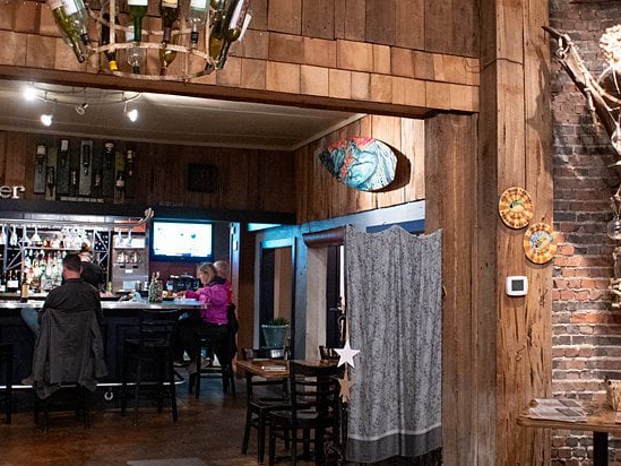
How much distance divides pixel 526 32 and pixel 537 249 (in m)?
1.52

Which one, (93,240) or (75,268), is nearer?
(75,268)

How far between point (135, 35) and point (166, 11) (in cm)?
16

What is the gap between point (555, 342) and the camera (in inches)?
199

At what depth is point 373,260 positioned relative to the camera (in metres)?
4.91

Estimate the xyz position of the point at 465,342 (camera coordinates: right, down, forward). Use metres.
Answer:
(1.06, 0.74, 5.07)

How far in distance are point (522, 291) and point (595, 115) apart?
1276 millimetres

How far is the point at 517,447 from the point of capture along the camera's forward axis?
4.89 meters

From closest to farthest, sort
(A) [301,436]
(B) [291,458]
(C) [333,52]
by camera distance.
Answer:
(C) [333,52] < (B) [291,458] < (A) [301,436]

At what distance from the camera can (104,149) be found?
10.0 metres

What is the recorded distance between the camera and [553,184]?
5158mm

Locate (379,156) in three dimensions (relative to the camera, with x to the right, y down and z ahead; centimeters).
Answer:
(68, -75, 731)

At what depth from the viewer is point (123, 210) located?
10.0 m

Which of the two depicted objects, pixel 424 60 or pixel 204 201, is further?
pixel 204 201

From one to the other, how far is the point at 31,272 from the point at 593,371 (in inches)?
303

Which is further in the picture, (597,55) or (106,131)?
(106,131)

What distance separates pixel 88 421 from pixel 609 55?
5803mm

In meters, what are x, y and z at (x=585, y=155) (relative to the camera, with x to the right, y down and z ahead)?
(1.94, -0.55, 5.21)

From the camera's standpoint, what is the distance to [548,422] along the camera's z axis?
3.99 m

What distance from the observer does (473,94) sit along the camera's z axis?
519cm

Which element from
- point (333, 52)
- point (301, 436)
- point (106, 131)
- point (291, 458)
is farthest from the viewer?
point (106, 131)

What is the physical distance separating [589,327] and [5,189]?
729cm

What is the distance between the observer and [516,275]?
4945mm
